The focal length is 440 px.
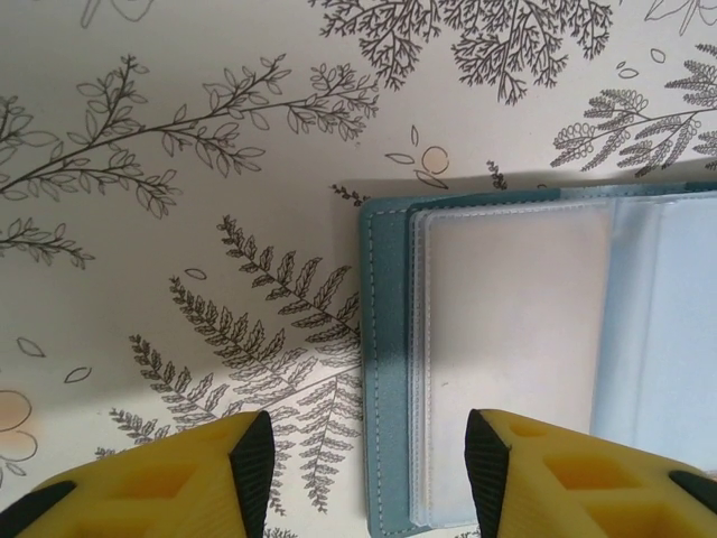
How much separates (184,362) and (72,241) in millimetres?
40

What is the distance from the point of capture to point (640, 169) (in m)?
0.130

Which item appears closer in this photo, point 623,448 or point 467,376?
point 623,448

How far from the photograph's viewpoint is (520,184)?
12.2 cm

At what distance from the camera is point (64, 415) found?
0.361ft

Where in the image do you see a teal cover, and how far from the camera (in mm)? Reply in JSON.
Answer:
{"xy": [388, 371], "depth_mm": 118}

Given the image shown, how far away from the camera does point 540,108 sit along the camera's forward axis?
0.389 ft

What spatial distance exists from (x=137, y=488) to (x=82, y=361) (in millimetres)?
55

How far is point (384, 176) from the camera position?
0.373 feet

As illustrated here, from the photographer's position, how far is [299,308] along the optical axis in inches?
4.60

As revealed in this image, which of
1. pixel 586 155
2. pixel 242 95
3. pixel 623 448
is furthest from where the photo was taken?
pixel 586 155

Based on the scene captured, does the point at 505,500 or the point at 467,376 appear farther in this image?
the point at 467,376

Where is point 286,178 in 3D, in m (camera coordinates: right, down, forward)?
(-0.019, -0.023, 0.109)

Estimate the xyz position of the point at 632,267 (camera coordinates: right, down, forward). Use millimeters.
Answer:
(81, -1, 130)

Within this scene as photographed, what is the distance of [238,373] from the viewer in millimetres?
117

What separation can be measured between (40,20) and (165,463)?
0.305ft

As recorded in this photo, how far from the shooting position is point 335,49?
104 mm
